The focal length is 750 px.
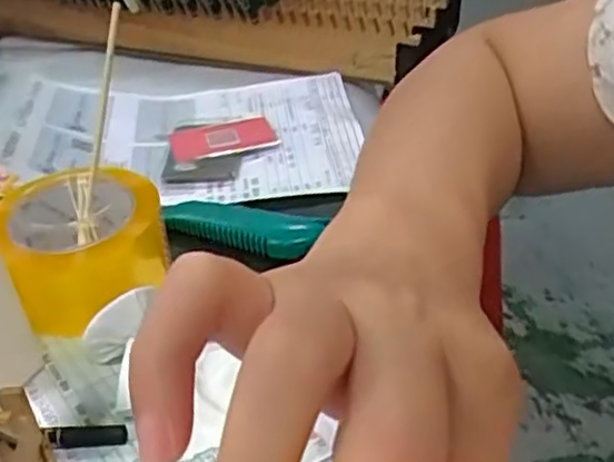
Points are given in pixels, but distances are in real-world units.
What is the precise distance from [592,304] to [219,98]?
1103 millimetres

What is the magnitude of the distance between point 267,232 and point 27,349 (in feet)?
0.56

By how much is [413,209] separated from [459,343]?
0.09m

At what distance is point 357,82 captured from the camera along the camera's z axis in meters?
0.72

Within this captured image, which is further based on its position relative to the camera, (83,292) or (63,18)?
(63,18)

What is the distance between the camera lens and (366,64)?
713 millimetres

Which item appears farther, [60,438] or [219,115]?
[219,115]

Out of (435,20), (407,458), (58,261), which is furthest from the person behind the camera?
(435,20)

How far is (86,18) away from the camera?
2.506ft

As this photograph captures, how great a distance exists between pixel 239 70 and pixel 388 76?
147 mm

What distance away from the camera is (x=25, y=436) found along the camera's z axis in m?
0.31

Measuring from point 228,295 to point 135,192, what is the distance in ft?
1.01

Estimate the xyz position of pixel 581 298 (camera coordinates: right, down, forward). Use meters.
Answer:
(0.547, 0.138, 1.553)

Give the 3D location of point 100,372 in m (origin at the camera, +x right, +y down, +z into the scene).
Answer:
(-0.118, 0.081, 0.417)

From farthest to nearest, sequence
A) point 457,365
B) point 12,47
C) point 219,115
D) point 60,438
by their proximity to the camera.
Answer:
point 12,47
point 219,115
point 60,438
point 457,365

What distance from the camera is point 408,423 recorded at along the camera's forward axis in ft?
0.46

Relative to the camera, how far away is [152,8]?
73.7 centimetres

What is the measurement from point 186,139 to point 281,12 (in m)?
0.19

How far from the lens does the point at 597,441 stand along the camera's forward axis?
127.1 centimetres

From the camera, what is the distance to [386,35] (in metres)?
0.71

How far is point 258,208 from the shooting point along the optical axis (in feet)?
1.73

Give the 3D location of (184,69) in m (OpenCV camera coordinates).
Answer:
(-0.126, -0.164, 0.765)

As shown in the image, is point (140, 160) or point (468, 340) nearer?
point (468, 340)
